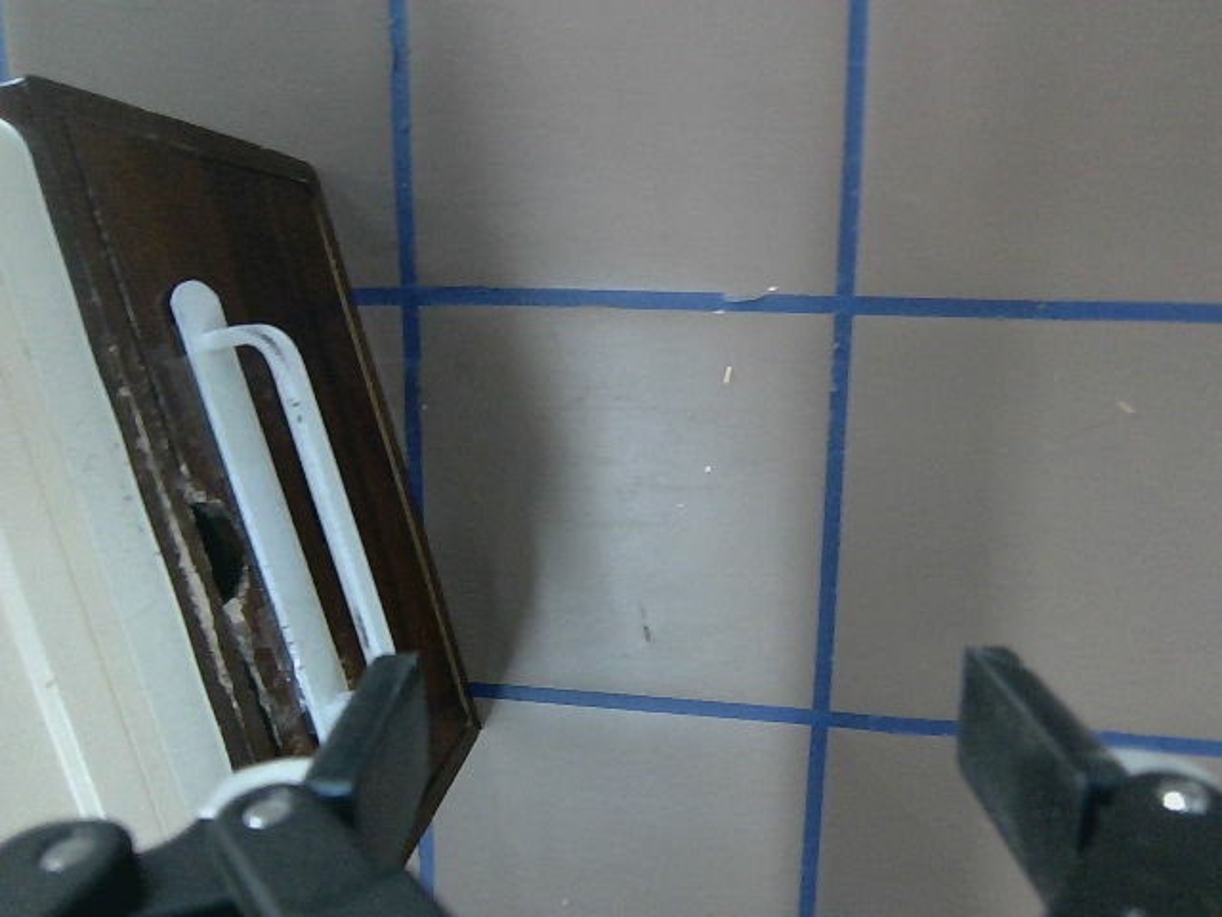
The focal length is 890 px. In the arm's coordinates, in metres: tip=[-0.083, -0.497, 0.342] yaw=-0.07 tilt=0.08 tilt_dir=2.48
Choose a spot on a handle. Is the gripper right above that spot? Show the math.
Handle: at (210, 339)
Spot straight below the gripper: (702, 426)
Error right in the image ≈ -0.185 m
Error up in the image ≈ 0.055 m
Image right, in the arm's axes = (cos(yaw), sin(yaw)) = (cos(-0.07), sin(-0.07)) = (0.998, -0.070)
Image up, in the arm's axes = (-sin(yaw), cos(yaw)) = (0.070, 0.998)
Move = error right × image right + error up × image up = -0.185 × (0.998, -0.070) + 0.055 × (0.070, 0.998) = (-0.181, 0.068) m
Target = tip + move = (-0.083, -0.497) + (-0.181, 0.068) = (-0.264, -0.429) m
Distance to move = √((-0.181)² + 0.068²) = 0.193 m
Lined up (within 0.02 m)? 0.193 ≥ 0.02, so no
